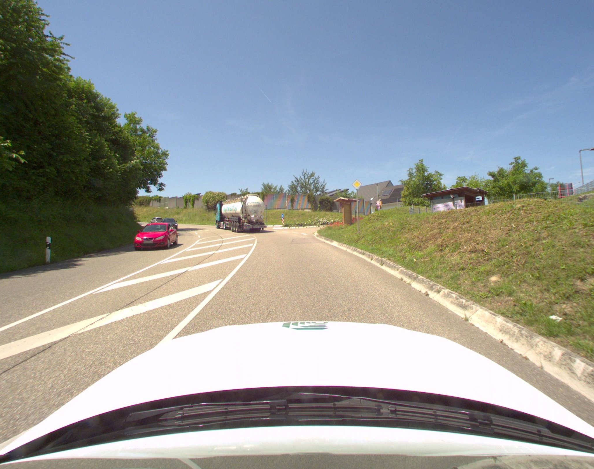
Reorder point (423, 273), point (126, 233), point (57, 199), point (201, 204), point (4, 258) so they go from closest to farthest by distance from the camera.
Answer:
point (423, 273), point (4, 258), point (57, 199), point (126, 233), point (201, 204)

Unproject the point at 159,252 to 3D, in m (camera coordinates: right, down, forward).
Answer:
(-6.69, 0.85, 13.95)

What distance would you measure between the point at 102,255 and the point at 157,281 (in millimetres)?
8981

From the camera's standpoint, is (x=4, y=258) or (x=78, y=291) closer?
(x=78, y=291)

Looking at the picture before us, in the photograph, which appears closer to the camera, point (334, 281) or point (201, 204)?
point (334, 281)

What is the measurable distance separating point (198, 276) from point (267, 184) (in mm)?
57627

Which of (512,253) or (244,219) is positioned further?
(244,219)

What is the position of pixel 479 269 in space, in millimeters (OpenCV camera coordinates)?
(3432, 644, 5297)

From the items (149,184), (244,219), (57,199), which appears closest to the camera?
(57,199)

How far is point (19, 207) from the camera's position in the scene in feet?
41.9

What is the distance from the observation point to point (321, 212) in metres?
51.4

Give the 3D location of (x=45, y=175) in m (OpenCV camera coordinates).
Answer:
(-13.27, -3.11, 14.89)

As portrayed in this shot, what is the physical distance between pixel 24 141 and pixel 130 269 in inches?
461

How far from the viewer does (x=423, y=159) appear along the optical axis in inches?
1341

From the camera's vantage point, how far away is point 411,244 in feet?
29.5

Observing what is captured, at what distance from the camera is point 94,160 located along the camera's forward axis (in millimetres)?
20445

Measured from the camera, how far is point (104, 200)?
24.0 meters

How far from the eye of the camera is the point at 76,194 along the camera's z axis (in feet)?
58.8

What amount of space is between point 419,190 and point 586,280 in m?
33.1

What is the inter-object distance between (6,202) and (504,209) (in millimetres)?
19722

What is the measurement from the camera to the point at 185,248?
615 inches

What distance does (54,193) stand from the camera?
674 inches

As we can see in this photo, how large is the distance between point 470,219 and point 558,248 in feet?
12.1
